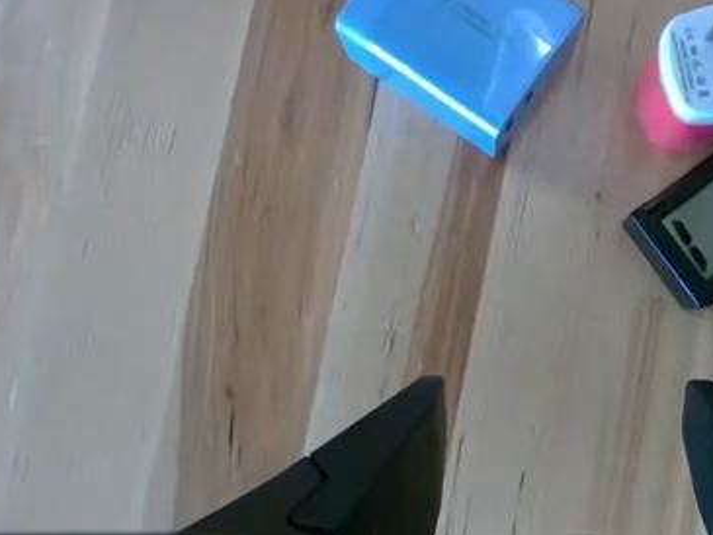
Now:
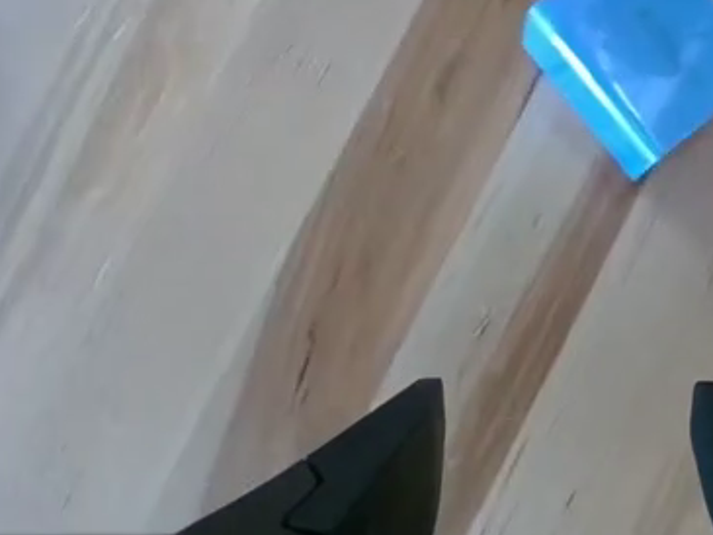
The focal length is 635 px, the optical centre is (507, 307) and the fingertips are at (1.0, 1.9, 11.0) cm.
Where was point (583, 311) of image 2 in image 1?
[482, 299]
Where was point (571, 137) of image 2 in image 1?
[424, 134]
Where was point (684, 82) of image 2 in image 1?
[504, 54]
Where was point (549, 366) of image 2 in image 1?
[464, 361]
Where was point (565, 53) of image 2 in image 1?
[385, 57]
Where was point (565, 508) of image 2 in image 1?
[519, 491]
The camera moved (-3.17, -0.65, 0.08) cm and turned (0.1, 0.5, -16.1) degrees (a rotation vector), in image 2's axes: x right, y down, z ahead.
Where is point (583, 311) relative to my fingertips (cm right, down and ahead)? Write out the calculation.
Match in image 1: (482, 299)
Lens distortion: small
Without the rotation = (482, 299) rotated by (-0.1, -0.5, 16.1) degrees = (480, 293)
Parallax in x = 480 − 583 = -103 px
Pixels from centre = 480 − 507 = -27 px
Depth = (focal length × move right − pixels from centre × move ahead) ÷ parallax = (635 × (-3.17) − (-27) × 0.08) ÷ (-103) = (-2012.95 − (-2.16)) ÷ (-103) = -2010.79 ÷ (-103) = 19.5 cm
Right of the camera = (x − centre x) × depth ÷ focal length = (583 − 507) × 19.5 ÷ 635 = 2.3 cm
Down from the camera = (y − centre y) × depth ÷ focal length = (311 − 307) × 19.5 ÷ 635 = 0.1 cm
From the fingertips = (right, down, depth) − fingertips = (2.3, 0.1, 19.5) − (1.0, 1.9, 11.0) = (1.3, -1.8, 8.5) cm
Between the fingers? no
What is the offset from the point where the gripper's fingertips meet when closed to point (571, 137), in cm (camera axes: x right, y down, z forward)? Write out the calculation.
Match in image 1: (424, 134)
Lens distortion: small
Without the rotation = (424, 134) rotated by (-0.1, -0.5, 16.1) degrees = (470, 118)
Parallax in x = 470 − 571 = -101 px
Pixels from centre = 470 − 507 = -37 px
Depth = (focal length × move right − pixels from centre × move ahead) ÷ parallax = (635 × (-3.17) − (-37) × 0.08) ÷ (-101) = (-2012.95 − (-2.96)) ÷ (-101) = -2009.99 ÷ (-101) = 19.9 cm
Right of the camera = (x − centre x) × depth ÷ focal length = (571 − 507) × 19.9 ÷ 635 = 2.0 cm
Down from the camera = (y − centre y) × depth ÷ focal length = (137 − 307) × 19.9 ÷ 635 = -5.3 cm
From the fingertips = (right, down, depth) − fingertips = (2.0, -5.3, 19.9) − (1.0, 1.9, 11.0) = (1.0, -7.2, 8.9) cm
Between the fingers? no
